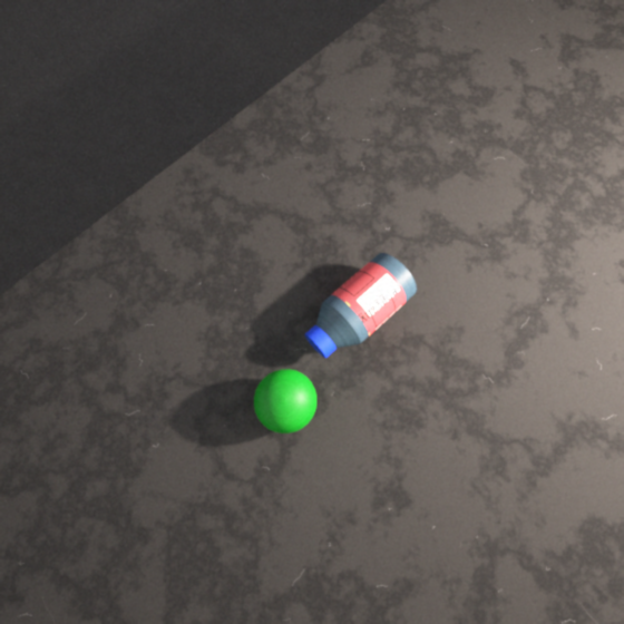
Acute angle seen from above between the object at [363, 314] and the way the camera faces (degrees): 48
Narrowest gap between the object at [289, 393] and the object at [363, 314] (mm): 26
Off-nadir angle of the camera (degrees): 16
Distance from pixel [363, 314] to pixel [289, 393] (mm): 97
